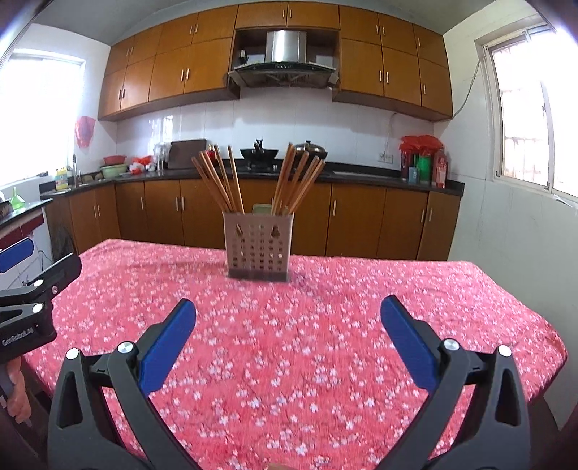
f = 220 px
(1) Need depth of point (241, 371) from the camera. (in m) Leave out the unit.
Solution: 0.24
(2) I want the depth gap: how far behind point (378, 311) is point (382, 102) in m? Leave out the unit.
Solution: 1.26
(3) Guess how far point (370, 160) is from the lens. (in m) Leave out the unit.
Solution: 1.98
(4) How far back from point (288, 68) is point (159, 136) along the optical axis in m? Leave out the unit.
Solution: 0.60
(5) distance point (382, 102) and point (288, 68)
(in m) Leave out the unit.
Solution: 0.88
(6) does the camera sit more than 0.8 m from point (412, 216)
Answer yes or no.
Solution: Yes
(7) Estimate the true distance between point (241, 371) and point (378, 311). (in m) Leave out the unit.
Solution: 0.26
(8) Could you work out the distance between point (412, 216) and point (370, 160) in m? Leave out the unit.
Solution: 0.73
